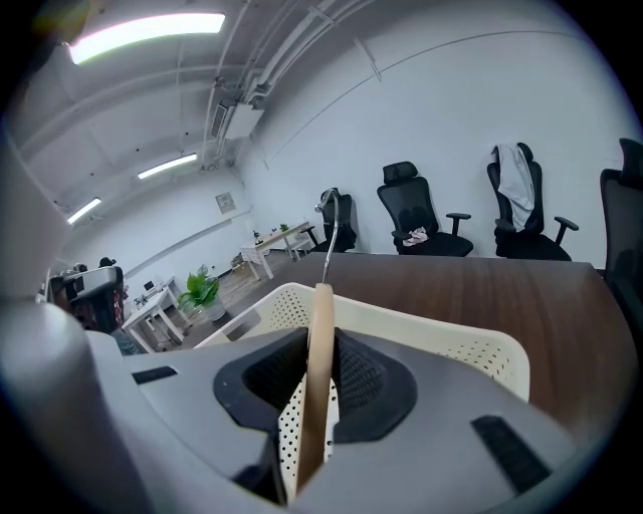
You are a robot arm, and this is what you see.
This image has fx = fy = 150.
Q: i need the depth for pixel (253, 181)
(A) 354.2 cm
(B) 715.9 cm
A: (A)
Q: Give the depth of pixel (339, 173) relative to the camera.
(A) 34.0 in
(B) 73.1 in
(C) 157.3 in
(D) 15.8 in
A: (B)
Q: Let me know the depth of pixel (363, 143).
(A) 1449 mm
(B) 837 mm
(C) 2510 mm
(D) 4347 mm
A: (A)
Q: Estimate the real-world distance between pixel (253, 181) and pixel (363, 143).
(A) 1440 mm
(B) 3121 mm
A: (B)
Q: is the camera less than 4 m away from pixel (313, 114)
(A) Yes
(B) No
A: (A)
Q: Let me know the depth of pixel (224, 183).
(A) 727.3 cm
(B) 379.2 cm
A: (B)
